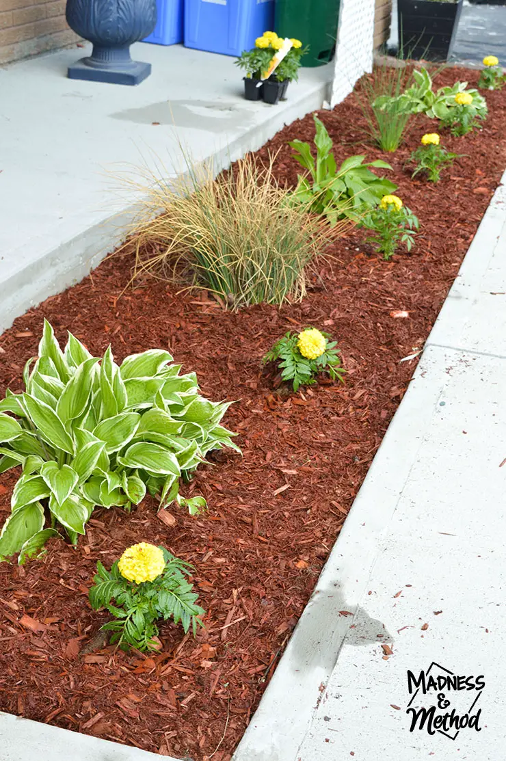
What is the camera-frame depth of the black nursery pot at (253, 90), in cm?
595.9
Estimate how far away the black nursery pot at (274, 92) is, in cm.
591.4
